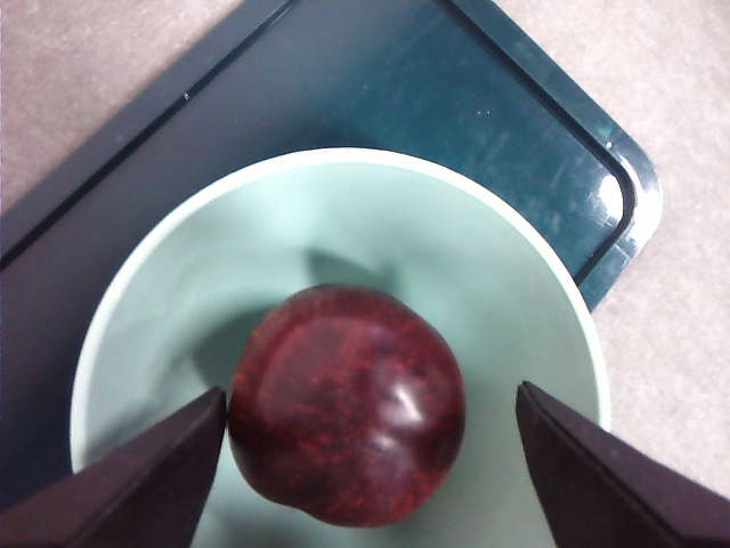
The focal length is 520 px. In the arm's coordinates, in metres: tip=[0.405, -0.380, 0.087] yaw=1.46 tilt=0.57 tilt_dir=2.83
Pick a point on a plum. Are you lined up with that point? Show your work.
Plum: pixel (371, 392)
Going straight down, the gripper lands at: (377, 399)
Offset right in the picture ≈ -0.003 m
Offset up in the picture ≈ 0.002 m
Picture right, in the arm's axes = (cos(yaw), sin(yaw)) = (cos(1.46), sin(1.46)) = (0.111, 0.994)
Picture up, in the arm's axes = (-sin(yaw), cos(yaw)) = (-0.994, 0.111)
Move = offset right × picture right + offset up × picture up = -0.003 × (0.111, 0.994) + 0.002 × (-0.994, 0.111) = (-0.002, -0.003) m
New position = tip + move = (0.405, -0.380) + (-0.002, -0.003) = (0.403, -0.383) m
Length of the move = √((-0.002)² + (-0.003)²) = 0.004 m
Lined up (within 0.02 m)? 0.004 < 0.02, so yes
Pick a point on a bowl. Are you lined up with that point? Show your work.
Bowl: pixel (513, 263)
Going straight down, the gripper lands at: (377, 399)
Offset right in the picture ≈ 0.036 m
Offset up in the picture ≈ 0.034 m
Picture right, in the arm's axes = (cos(yaw), sin(yaw)) = (cos(1.46), sin(1.46)) = (0.111, 0.994)
Picture up, in the arm's axes = (-sin(yaw), cos(yaw)) = (-0.994, 0.111)
Move = offset right × picture right + offset up × picture up = 0.036 × (0.111, 0.994) + 0.034 × (-0.994, 0.111) = (-0.030, 0.040) m
New position = tip + move = (0.405, -0.380) + (-0.030, 0.040) = (0.375, -0.340) m
Length of the move = √((-0.030)² + 0.040²) = 0.050 m
Lined up (within 0.02 m)? 0.050 ≥ 0.02, so no
